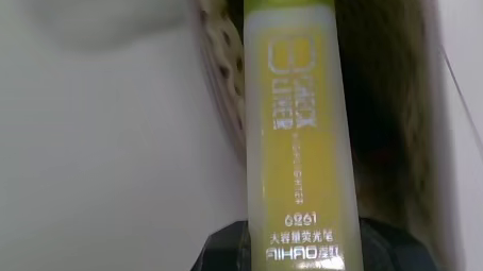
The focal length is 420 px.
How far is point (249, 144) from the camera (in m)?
0.099
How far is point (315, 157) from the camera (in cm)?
9.4
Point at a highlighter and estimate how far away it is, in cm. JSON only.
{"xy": [295, 146], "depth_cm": 9.6}
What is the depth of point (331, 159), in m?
0.094
